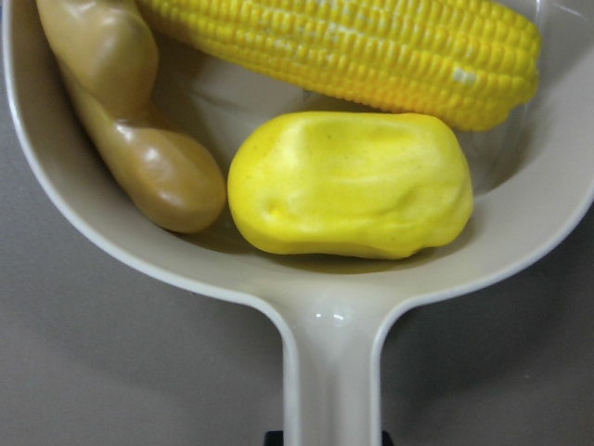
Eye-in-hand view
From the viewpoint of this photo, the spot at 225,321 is 7.7 inches away.
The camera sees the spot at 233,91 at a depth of 7.6 inches.
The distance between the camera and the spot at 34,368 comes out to 7.1 inches.
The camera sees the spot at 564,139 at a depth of 6.7 inches.
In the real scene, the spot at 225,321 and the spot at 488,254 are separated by 4.5 inches, point to point.
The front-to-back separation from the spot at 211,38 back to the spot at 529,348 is 2.5 inches.
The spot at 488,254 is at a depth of 6.2 inches.
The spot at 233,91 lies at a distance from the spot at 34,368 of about 5.7 inches.
